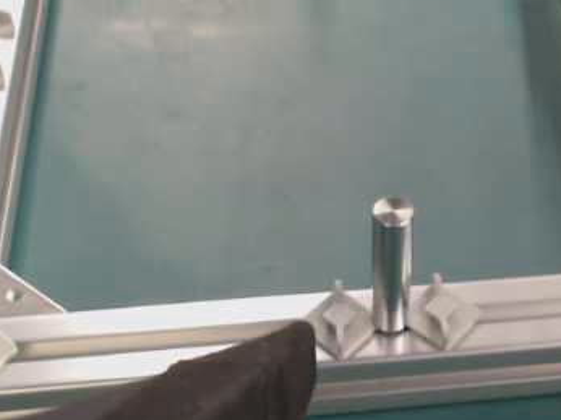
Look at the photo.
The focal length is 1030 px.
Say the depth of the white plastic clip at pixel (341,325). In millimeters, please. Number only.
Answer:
330
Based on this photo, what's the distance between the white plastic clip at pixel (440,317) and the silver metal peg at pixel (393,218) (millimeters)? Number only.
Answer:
50
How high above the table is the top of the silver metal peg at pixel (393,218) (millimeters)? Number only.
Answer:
81
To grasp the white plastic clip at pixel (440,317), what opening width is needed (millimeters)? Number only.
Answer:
20
